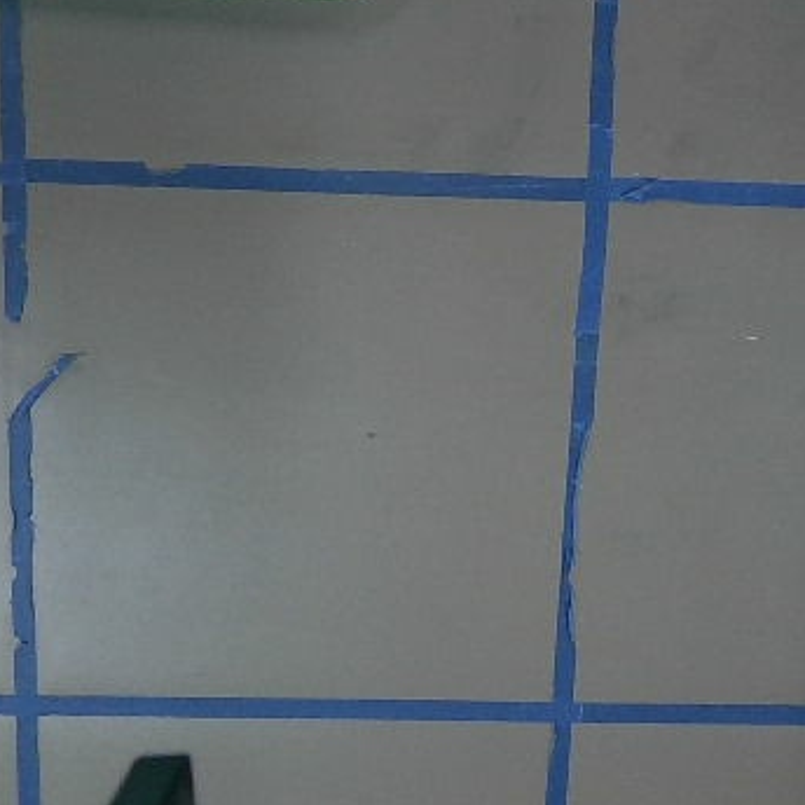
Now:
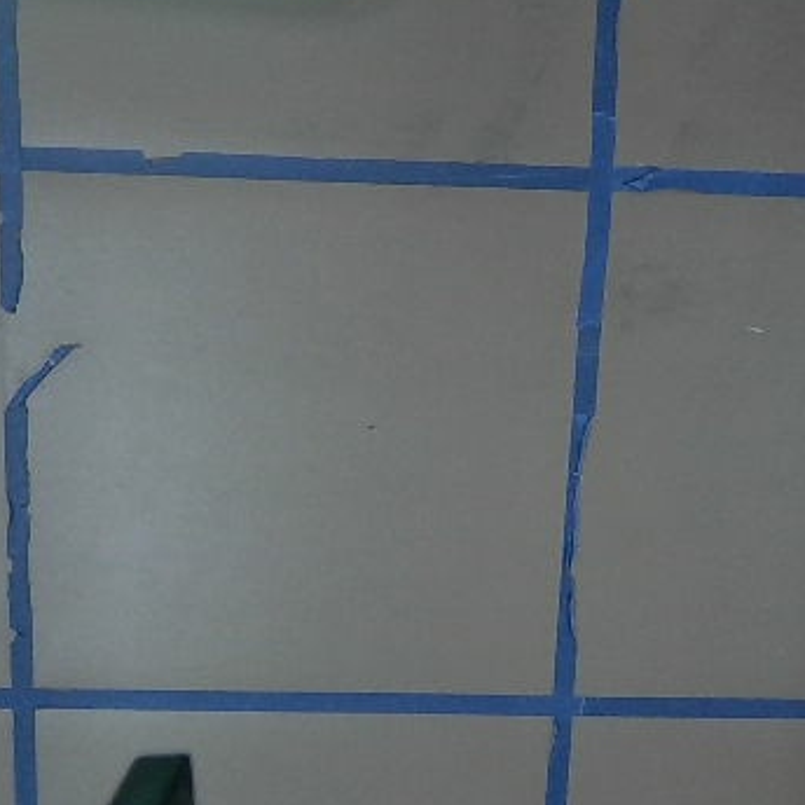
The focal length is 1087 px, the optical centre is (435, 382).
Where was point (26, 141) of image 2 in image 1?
[31, 153]
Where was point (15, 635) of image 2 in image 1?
[18, 642]
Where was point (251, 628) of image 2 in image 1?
[252, 635]
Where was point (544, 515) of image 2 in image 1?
[542, 523]
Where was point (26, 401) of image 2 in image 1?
[30, 410]
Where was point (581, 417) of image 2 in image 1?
[579, 425]
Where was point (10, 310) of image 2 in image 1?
[14, 319]
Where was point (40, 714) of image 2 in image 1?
[43, 721]
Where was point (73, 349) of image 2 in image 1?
[76, 359]
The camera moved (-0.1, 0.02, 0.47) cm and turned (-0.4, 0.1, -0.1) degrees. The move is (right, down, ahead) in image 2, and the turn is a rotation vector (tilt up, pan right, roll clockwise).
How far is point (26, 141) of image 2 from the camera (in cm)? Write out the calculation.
In image 1: (31, 153)
Lens distortion: small
With the camera's turn undone = (31, 153) rotated by (0.4, -0.1, 0.1) degrees = (29, 144)
Shift in x = 29 - 26 = 3 px, too small to triangulate
Depth ≈ 44.2 cm
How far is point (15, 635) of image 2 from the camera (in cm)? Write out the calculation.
In image 1: (18, 642)
Lens distortion: small
With the camera's turn undone = (18, 642) rotated by (0.4, -0.1, 0.1) degrees = (16, 633)
Shift in y = 633 - 635 = -2 px, too small to triangulate
Depth ≈ 47.8 cm
